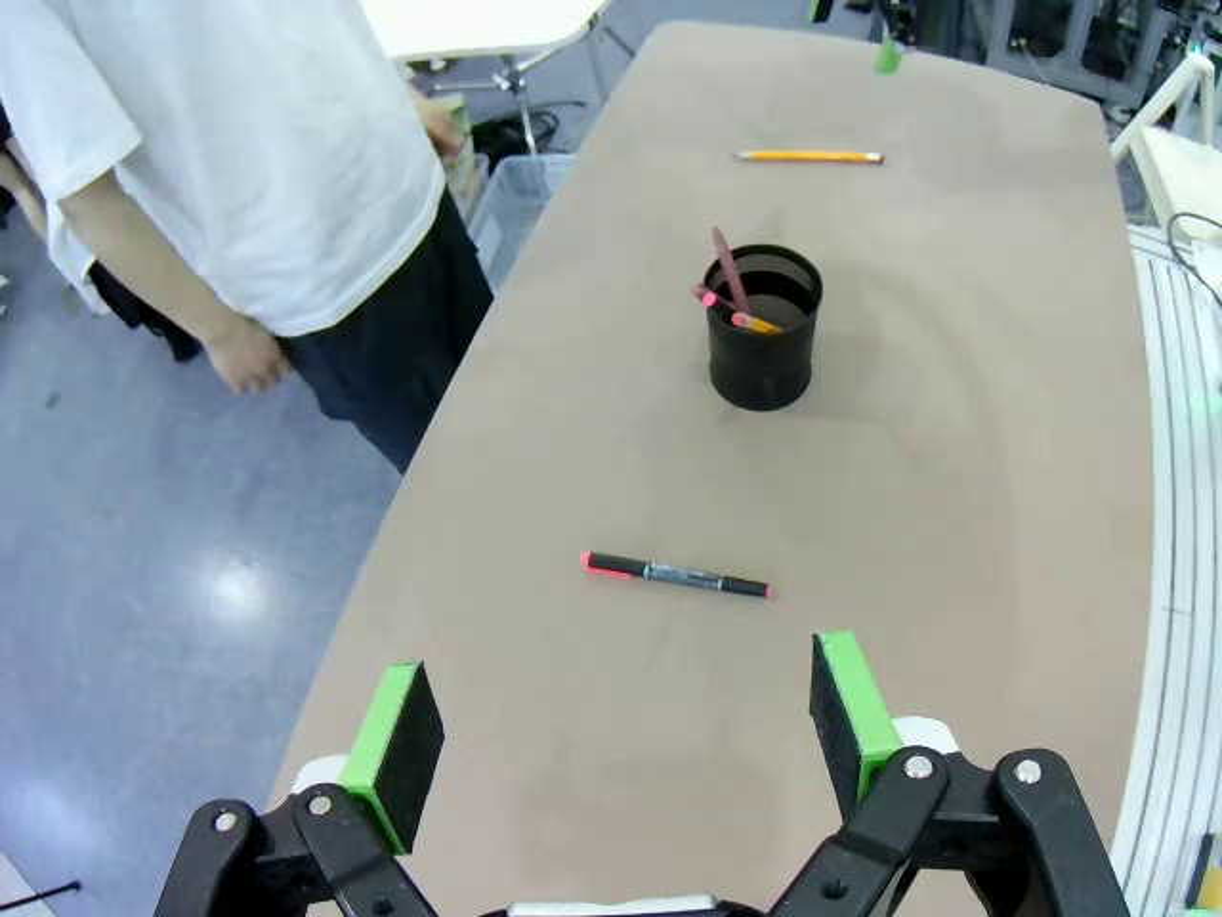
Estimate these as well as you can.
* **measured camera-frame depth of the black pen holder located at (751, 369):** 19.1 inches
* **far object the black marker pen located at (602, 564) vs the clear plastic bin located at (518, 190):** The clear plastic bin
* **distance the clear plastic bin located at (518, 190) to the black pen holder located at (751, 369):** 67.3 inches
